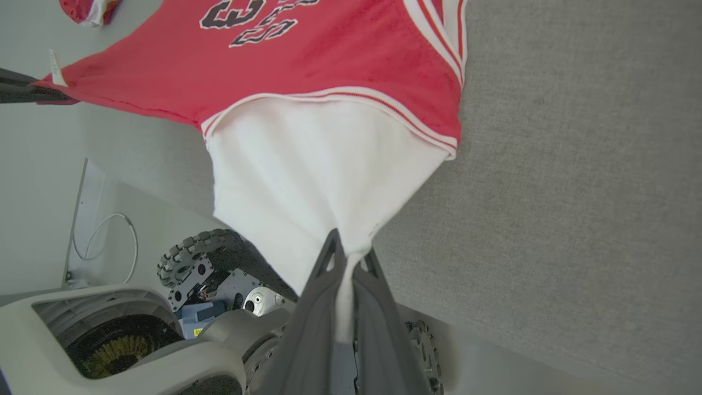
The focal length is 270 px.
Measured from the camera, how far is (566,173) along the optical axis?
0.175 m

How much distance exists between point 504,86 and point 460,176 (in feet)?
0.232

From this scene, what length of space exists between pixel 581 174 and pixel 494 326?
0.121 m

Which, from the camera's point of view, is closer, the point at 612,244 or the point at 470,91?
the point at 612,244

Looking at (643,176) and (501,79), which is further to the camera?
(501,79)

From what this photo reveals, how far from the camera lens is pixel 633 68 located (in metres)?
0.158

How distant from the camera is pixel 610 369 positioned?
0.531 feet

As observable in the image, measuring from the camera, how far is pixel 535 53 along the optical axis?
18.2 cm

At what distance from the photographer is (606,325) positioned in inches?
6.46

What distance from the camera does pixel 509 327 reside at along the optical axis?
0.191m

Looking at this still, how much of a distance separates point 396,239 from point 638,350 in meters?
0.171

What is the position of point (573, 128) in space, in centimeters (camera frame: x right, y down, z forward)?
(15.0, -6.1, 17.3)

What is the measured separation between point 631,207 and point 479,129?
0.107 m

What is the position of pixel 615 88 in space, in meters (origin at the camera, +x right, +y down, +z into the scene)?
(0.171, -0.084, 0.163)

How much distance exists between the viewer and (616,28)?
0.161 m

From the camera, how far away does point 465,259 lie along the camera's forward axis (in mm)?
206

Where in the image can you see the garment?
[329,54]
